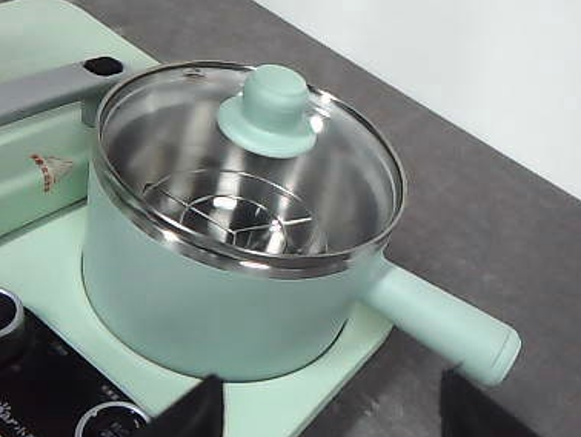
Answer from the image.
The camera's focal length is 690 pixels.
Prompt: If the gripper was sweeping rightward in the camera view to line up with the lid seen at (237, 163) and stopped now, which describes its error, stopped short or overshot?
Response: overshot

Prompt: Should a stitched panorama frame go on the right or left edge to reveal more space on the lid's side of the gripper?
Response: left

